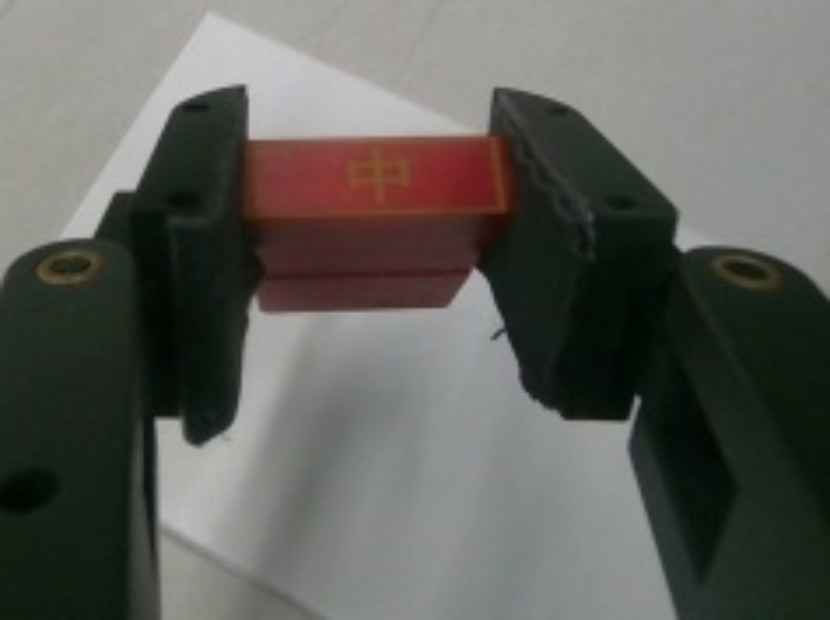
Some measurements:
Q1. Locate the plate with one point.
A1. I can't find the plate in this picture.

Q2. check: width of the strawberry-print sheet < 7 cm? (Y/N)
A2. I don't see any strawberry-print sheet in this image.

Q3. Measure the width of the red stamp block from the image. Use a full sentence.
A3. The width across the red stamp block works out to 3.2 cm.

